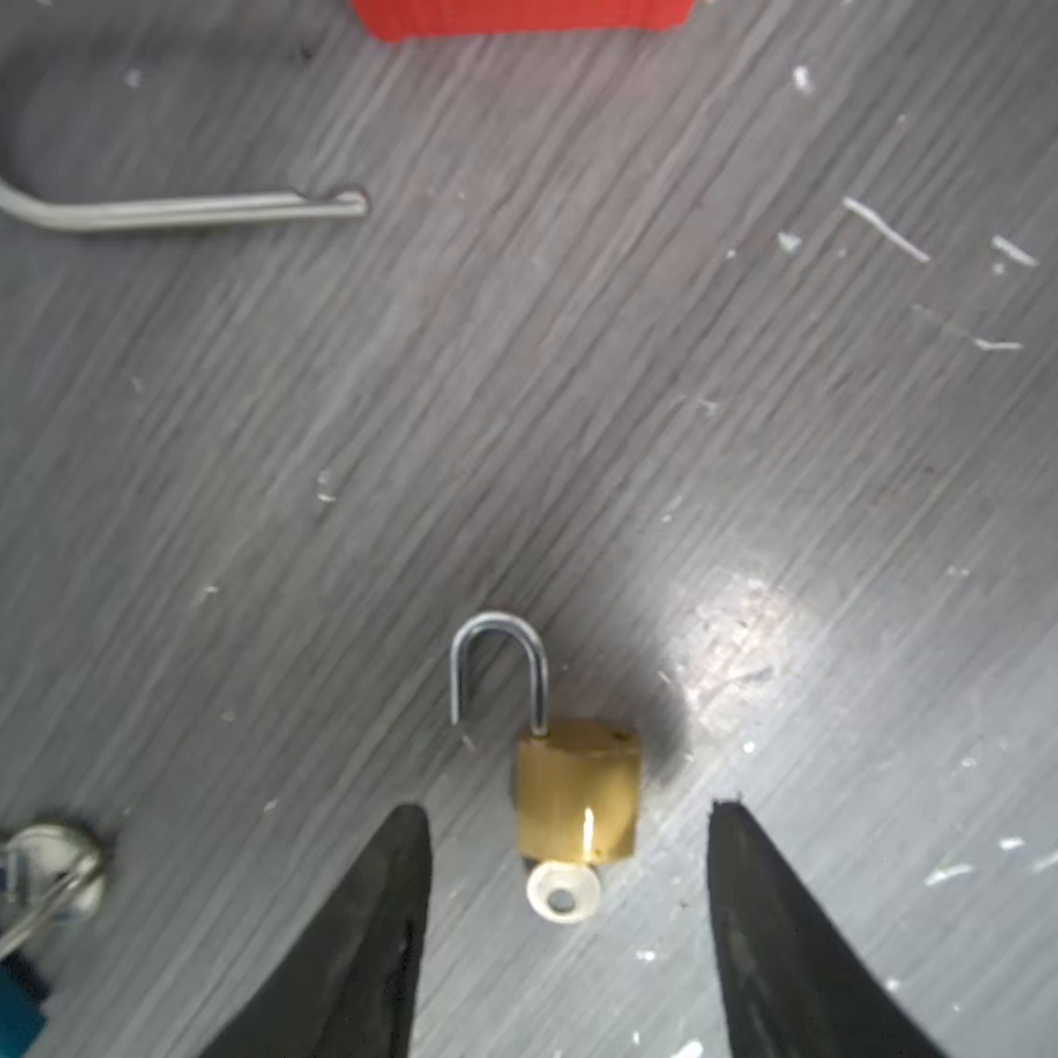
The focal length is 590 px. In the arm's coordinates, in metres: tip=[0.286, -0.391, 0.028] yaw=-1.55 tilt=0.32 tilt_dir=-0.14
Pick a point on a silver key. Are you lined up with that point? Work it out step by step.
Silver key: at (60, 865)
Where the gripper would land: (558, 832)
Offset right in the picture ≈ -0.087 m
Offset up in the picture ≈ -0.009 m
Picture right, in the arm's axes = (cos(yaw), sin(yaw)) = (cos(-1.55), sin(-1.55)) = (0.021, -1.000)
Picture up, in the arm's axes = (-sin(yaw), cos(yaw)) = (1.000, 0.021)
Move = offset right * picture right + offset up * picture up = -0.087 * (0.021, -1.000) + (-0.009) * (1.000, 0.021) = (-0.011, 0.087) m
New position = tip + move = (0.286, -0.391) + (-0.011, 0.087) = (0.275, -0.304) m
Distance to move = sqrt((-0.011)^2 + 0.087^2) = 0.088 m
Lined up (within 0.02 m)? 0.088 >= 0.02, so no
